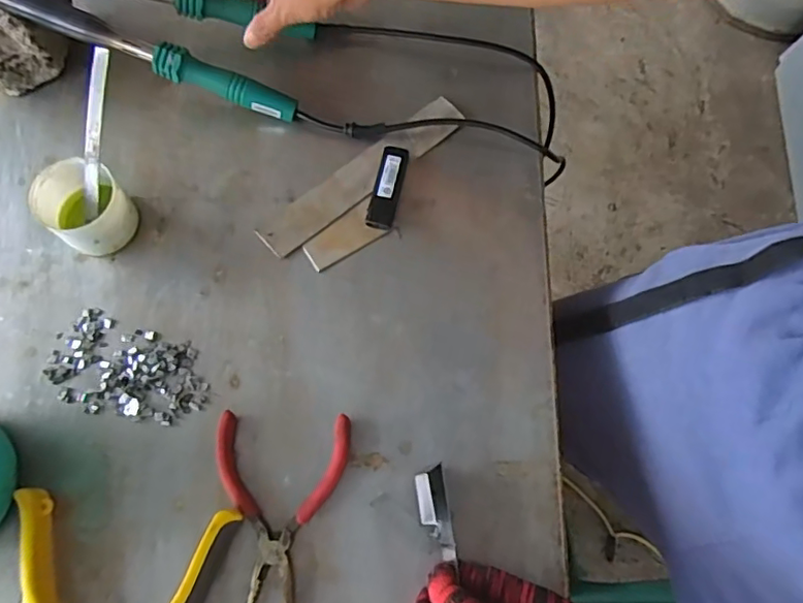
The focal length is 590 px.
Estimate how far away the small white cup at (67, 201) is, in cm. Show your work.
Opposite edges: (48, 165), (114, 253)
Actual span ≈ 9.1 cm
Span in the image = √((114 - 48)² + (253 - 165)²) = 110 px
Distance from the camera = focal length × actual span / span in the image = 590 × 9.1 / 110 = 48.8 cm
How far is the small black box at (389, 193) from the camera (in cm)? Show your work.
Opposite edges: (397, 147), (377, 228)
Actual span ≈ 7.4 cm
Span in the image = √((397 - 377)² + (228 - 147)²) = 83 px
Distance from the camera = focal length × actual span / span in the image = 590 × 7.4 / 83 = 52.6 cm
